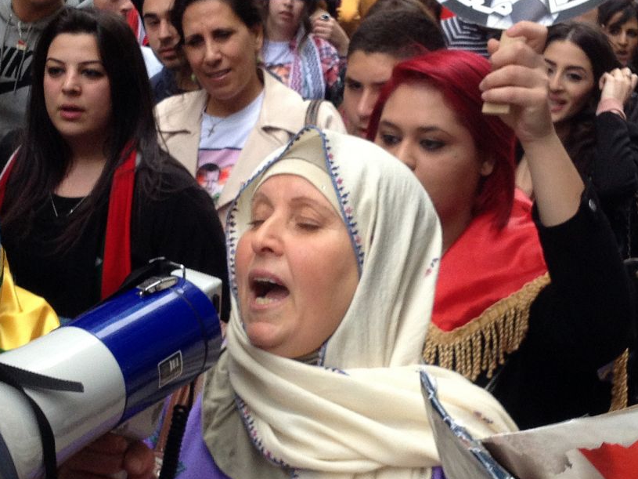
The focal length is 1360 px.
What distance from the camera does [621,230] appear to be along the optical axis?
13.3ft

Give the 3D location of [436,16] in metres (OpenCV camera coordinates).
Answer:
(0.68, -1.29, 7.92)

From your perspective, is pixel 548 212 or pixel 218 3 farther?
pixel 218 3

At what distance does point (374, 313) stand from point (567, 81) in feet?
9.08

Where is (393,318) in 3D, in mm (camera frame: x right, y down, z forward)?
(109, 116, 1996)

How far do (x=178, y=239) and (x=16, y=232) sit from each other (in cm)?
43

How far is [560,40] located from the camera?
15.3ft

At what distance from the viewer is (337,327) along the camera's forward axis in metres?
1.97

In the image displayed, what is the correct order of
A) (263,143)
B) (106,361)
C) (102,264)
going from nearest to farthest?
(106,361)
(102,264)
(263,143)

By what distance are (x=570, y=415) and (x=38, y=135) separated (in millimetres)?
1740

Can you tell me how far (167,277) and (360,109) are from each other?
8.57 feet

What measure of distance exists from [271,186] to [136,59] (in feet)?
6.10

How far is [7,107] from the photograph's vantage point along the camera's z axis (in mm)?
4881

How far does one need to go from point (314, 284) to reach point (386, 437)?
0.24 meters

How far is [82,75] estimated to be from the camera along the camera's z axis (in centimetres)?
376

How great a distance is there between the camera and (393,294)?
1.99 metres

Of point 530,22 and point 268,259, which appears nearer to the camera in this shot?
point 268,259

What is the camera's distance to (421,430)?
190 centimetres

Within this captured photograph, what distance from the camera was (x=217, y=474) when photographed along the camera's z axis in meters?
2.01

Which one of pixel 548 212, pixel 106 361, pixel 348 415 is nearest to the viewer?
pixel 106 361

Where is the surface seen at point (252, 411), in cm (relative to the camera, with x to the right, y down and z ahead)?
(-10, 25, 199)

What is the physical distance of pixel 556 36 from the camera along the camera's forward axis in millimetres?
4704

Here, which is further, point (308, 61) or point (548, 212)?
point (308, 61)
